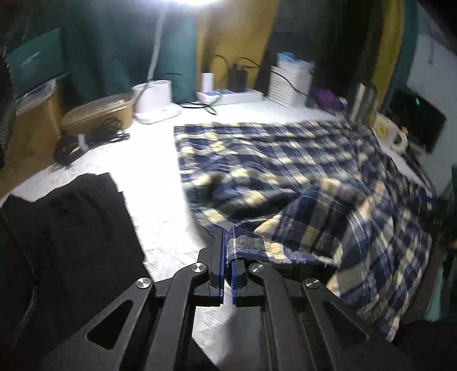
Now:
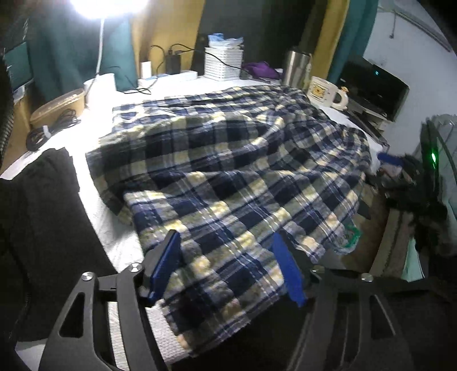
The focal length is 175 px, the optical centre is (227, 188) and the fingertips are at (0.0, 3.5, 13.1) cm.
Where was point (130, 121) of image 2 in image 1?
[203, 152]
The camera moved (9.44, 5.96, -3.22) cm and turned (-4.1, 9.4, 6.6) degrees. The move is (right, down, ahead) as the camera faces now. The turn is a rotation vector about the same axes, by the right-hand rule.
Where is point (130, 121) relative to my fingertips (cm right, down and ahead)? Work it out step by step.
Same point in image 1: (203, 152)
Lens distortion: too large to triangulate
Depth ≈ 25.1 cm
Right of the camera ≈ -16.7 cm
Down from the camera ≈ -11.5 cm
Offset = (right, down, depth) − fingertips = (-16.7, -11.5, 25.1) − (0.0, 3.5, 13.1) = (-16.7, -15.0, 12.0) cm
Between the fingers? no
